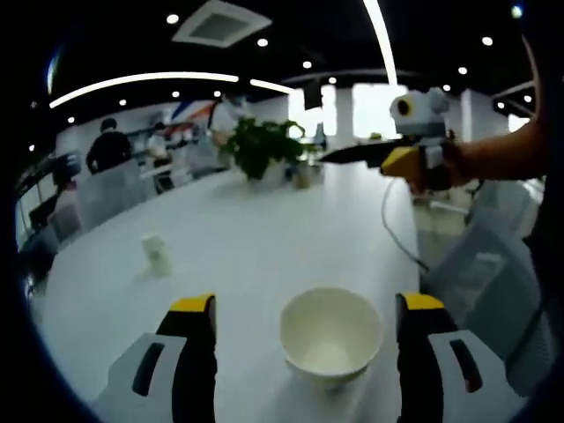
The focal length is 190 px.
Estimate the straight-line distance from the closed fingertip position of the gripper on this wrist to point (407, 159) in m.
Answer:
0.134

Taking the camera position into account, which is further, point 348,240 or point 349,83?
point 349,83

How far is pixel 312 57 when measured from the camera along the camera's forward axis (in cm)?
309.6

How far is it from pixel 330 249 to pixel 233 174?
974mm

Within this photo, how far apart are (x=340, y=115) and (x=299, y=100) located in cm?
145.2

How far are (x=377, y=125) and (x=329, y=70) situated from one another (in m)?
1.974

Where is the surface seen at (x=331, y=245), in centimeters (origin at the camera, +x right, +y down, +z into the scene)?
(6.2, 5.9, 38.3)

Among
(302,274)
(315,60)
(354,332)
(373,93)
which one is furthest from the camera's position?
(373,93)

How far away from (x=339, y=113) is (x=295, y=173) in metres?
5.094

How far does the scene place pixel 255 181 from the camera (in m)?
0.791

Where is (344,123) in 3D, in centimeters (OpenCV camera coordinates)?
(123.5, -270.4, 489.7)

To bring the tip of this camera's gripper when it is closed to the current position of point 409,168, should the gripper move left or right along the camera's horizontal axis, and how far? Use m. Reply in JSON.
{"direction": "right", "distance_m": 0.095}

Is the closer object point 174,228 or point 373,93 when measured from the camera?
point 174,228

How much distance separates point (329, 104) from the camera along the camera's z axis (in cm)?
487.3

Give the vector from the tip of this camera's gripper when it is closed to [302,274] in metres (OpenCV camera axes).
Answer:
(0.004, 0.047, 0.184)

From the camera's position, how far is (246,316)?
0.228m

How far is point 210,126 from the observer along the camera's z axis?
1.262 meters

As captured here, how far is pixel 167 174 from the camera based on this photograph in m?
2.085

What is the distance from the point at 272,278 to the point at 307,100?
2267 mm

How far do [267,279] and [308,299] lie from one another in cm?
18.3

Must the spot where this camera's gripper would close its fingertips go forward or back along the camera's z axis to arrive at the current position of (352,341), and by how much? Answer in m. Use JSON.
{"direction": "back", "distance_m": 0.025}

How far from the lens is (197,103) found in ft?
13.616

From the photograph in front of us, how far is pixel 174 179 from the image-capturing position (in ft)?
7.059

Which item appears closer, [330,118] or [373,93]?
[373,93]

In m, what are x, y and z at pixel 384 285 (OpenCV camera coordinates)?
(0.134, 0.110, 0.269)

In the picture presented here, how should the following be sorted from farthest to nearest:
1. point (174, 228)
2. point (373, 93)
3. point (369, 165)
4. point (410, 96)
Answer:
point (373, 93), point (174, 228), point (369, 165), point (410, 96)

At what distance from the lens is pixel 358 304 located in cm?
12.3
